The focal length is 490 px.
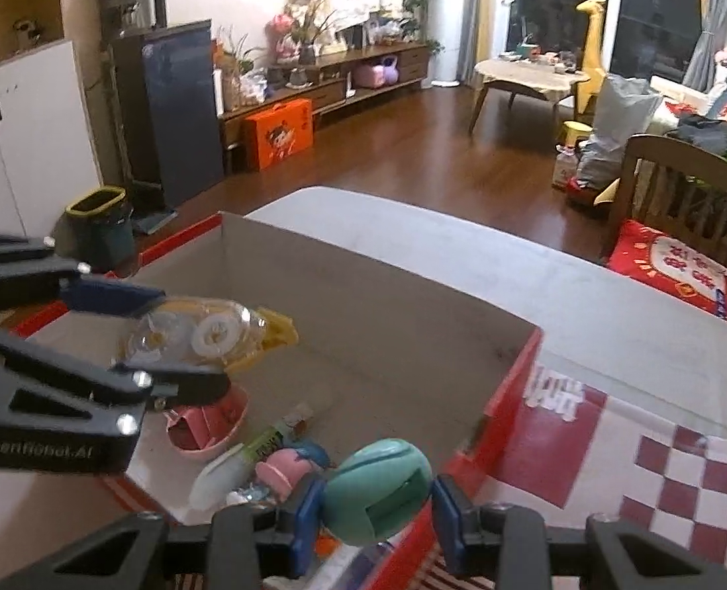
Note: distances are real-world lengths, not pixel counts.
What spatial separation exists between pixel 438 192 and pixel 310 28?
1599 mm

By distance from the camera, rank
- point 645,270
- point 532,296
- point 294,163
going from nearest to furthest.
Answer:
1. point 532,296
2. point 645,270
3. point 294,163

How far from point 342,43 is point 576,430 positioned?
3651 millimetres

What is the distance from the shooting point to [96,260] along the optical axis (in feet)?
6.023

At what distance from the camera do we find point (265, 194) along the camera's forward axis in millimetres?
2401

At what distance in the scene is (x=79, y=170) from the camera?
179.9 cm

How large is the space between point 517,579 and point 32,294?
210 millimetres

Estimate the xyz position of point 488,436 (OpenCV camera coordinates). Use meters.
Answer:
(0.064, 0.072, 0.241)

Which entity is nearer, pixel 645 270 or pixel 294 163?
pixel 645 270

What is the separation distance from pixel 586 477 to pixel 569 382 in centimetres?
9.8

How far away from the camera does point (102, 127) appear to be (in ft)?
6.625

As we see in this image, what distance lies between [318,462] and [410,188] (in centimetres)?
230.6

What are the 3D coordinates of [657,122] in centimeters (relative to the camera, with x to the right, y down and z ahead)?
(139.4, -89.5, 199.9)

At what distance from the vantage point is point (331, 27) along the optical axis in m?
3.195

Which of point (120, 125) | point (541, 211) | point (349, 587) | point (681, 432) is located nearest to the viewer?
point (349, 587)

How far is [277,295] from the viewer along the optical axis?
0.407 metres

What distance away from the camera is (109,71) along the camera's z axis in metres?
1.932

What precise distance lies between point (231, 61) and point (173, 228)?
1076 millimetres

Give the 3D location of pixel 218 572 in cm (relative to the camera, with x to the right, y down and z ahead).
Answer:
(-2.3, 4.1, 6.4)

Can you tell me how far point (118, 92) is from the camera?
197.6 centimetres

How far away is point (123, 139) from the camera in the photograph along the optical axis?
6.913 ft

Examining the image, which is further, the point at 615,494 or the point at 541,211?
the point at 541,211
